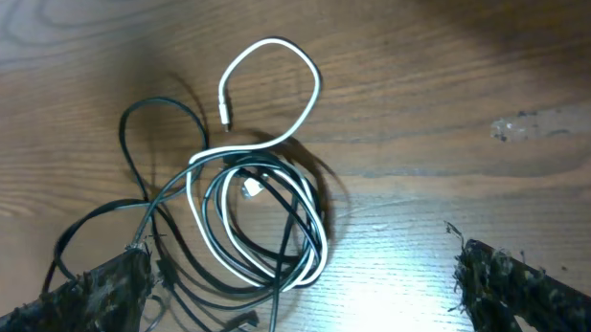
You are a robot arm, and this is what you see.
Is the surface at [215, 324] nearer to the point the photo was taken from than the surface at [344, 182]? No.
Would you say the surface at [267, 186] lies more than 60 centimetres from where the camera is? No.
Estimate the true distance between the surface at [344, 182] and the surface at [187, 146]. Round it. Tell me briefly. 16 centimetres
